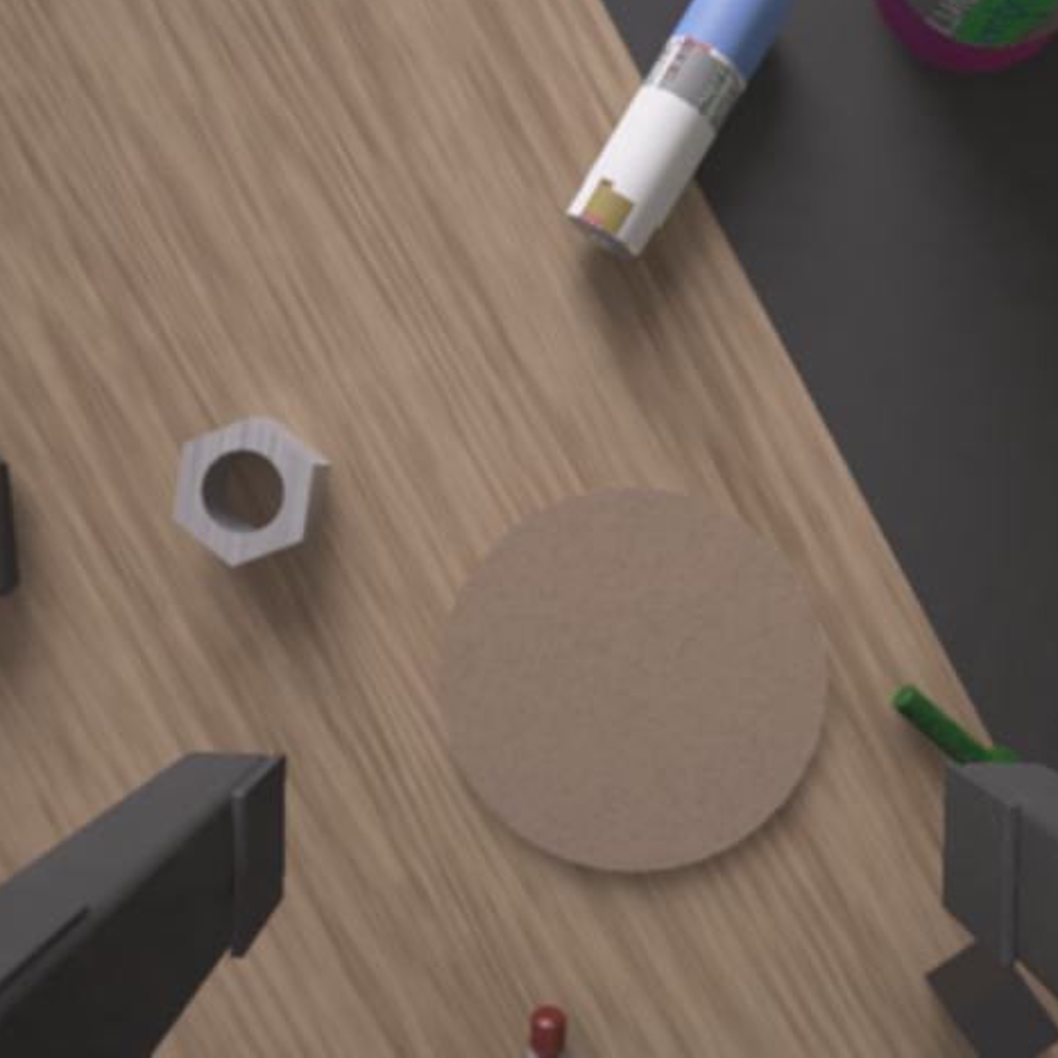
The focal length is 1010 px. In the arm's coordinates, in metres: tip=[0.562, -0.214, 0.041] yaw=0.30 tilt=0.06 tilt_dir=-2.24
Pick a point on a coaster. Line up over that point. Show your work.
Coaster: at (633, 678)
Spot straight below the gripper: (607, 669)
Offset right in the picture ≈ 0.006 m
Offset up in the picture ≈ -0.003 m
Picture right, in the arm's axes = (cos(yaw), sin(yaw)) = (cos(0.30), sin(0.30)) = (0.955, 0.296)
Picture up, in the arm's axes = (-sin(yaw), cos(yaw)) = (-0.296, 0.955)
Move = offset right × picture right + offset up × picture up = 0.006 × (0.955, 0.296) + (-0.003) × (-0.296, 0.955) = (0.007, -0.001) m
New position = tip + move = (0.562, -0.214) + (0.007, -0.001) = (0.569, -0.215) m
Distance to move = √(0.007² + (-0.001)²) = 0.007 m
Lined up to begin with (within 0.02 m)? 0.007 < 0.02, so yes
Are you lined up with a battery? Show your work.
Battery: at (680, 109)
Spot straight below the gripper: (607, 669)
Offset right in the picture ≈ 0.015 m
Offset up in the picture ≈ 0.133 m
Picture right, in the arm's axes = (cos(yaw), sin(yaw)) = (cos(0.30), sin(0.30)) = (0.955, 0.296)
Picture up, in the arm's axes = (-sin(yaw), cos(yaw)) = (-0.296, 0.955)
Move = offset right × picture right + offset up × picture up = 0.015 × (0.955, 0.296) + 0.133 × (-0.296, 0.955) = (-0.025, 0.131) m
New position = tip + move = (0.562, -0.214) + (-0.025, 0.131) = (0.537, -0.083) m
Distance to move = √((-0.025)² + 0.131²) = 0.133 m
Lined up (within 0.02 m)? 0.133 ≥ 0.02, so no
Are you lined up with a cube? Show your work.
Cube: at (993, 1007)
Spot straight below the gripper: (607, 669)
Offset right in the picture ≈ 0.093 m
Offset up in the picture ≈ -0.077 m
Picture right, in the arm's axes = (cos(yaw), sin(yaw)) = (cos(0.30), sin(0.30)) = (0.955, 0.296)
Picture up, in the arm's axes = (-sin(yaw), cos(yaw)) = (-0.296, 0.955)
Move = offset right × picture right + offset up × picture up = 0.093 × (0.955, 0.296) + (-0.077) × (-0.296, 0.955) = (0.112, -0.046) m
New position = tip + move = (0.562, -0.214) + (0.112, -0.046) = (0.674, -0.260) m
Distance to move = √(0.112² + (-0.046)²) = 0.121 m
Lined up (within 0.02 m)? 0.121 ≥ 0.02, so no
